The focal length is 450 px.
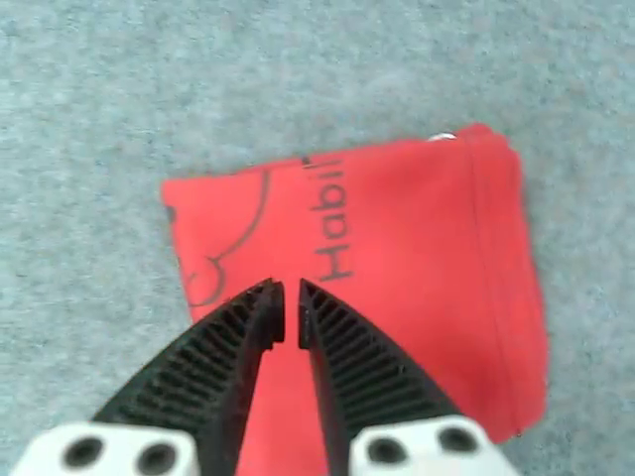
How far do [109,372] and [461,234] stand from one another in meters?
0.186

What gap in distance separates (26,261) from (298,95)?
0.529 ft

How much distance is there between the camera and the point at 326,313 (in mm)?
122

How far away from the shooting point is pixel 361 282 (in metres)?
0.218

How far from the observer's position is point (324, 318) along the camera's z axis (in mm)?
118

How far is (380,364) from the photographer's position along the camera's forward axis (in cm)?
9.8

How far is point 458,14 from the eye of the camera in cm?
25.0

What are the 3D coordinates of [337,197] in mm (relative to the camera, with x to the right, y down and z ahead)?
(12, -17, 216)

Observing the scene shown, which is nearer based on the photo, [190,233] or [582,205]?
[190,233]

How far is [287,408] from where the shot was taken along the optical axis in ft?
0.680

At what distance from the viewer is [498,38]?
251mm

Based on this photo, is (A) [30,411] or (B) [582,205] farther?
(B) [582,205]

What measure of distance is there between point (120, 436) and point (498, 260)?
0.629 feet

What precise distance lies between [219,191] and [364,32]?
0.119m

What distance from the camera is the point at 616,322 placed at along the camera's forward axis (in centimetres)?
24.6

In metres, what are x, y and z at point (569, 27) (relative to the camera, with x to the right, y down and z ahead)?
(0.145, -0.116, 0.254)

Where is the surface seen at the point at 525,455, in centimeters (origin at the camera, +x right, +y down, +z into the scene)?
(11.2, 11.7, 23.8)

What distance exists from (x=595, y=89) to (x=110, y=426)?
28.5 centimetres

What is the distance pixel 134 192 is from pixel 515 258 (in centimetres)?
19.3

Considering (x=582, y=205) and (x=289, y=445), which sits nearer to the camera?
(x=289, y=445)

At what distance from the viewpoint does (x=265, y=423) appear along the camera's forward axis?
0.206 m
